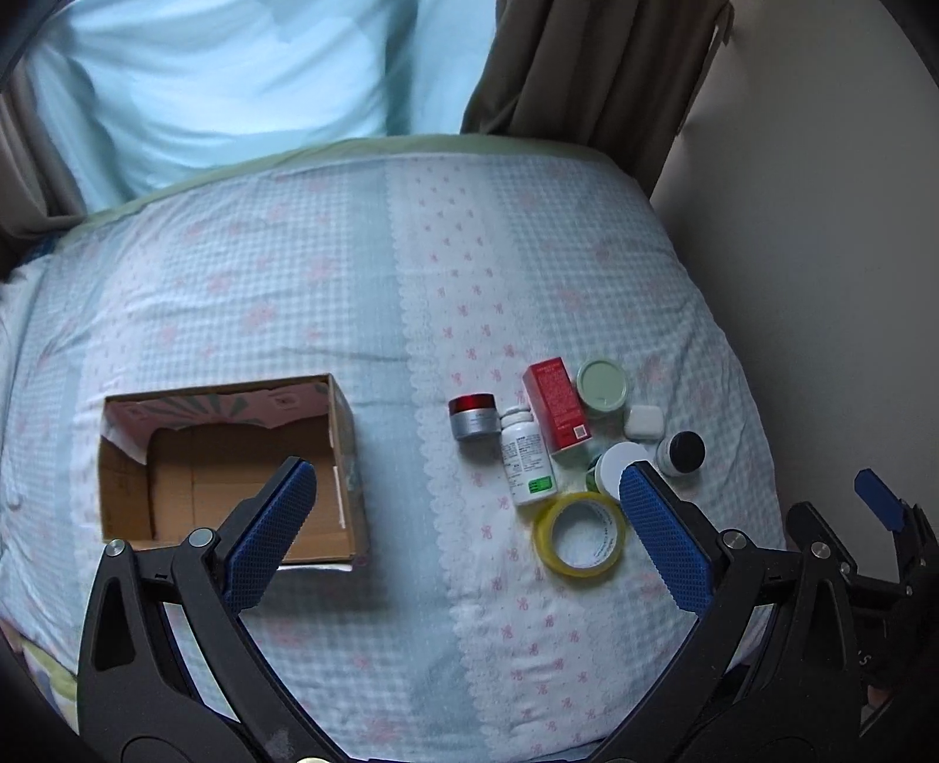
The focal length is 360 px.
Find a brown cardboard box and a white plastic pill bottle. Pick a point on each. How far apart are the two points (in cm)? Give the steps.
Brown cardboard box: at (181, 456), depth ≈ 33.6 cm
White plastic pill bottle: at (526, 459), depth ≈ 35.8 cm
Difference in the image plane ≈ 42.3 cm
Depth difference = 35.8 − 33.6 = 2.2 cm
Straight-line distance = √(difference in the image plane² + depth difference²) = √(42.3² + 2.2²) = 42.4 cm
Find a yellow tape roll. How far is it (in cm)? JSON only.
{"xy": [578, 544], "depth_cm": 36.0}
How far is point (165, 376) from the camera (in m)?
0.377
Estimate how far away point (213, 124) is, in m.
0.625
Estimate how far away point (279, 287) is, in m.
0.453
